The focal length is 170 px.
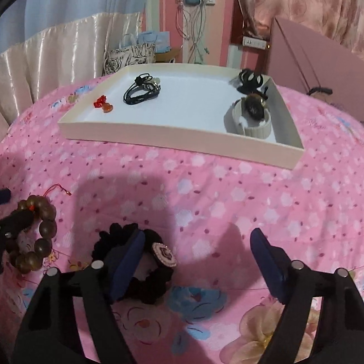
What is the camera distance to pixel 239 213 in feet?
0.48

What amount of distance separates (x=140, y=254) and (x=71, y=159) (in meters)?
0.17

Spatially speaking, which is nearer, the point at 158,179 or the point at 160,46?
the point at 158,179

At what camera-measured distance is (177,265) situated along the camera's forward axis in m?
0.12

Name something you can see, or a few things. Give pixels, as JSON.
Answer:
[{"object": "soft scrunchie", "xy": [138, 266]}]

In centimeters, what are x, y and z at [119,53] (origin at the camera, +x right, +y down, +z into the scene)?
(-29.5, -57.3, 58.1)

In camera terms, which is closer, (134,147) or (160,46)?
(134,147)

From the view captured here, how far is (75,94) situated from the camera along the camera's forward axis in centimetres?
30.3

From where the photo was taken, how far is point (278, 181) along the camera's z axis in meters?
0.17

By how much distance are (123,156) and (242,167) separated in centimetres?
13.6

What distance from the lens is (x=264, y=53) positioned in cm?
76.5

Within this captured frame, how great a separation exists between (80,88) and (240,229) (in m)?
0.43

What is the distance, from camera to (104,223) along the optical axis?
143mm

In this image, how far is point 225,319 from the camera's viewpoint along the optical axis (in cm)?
9.2

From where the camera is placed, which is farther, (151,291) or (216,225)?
(216,225)

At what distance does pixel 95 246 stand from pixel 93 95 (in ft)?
0.89

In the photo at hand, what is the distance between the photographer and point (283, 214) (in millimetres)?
142

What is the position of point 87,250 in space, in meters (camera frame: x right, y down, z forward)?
(-0.085, 0.059, 0.127)
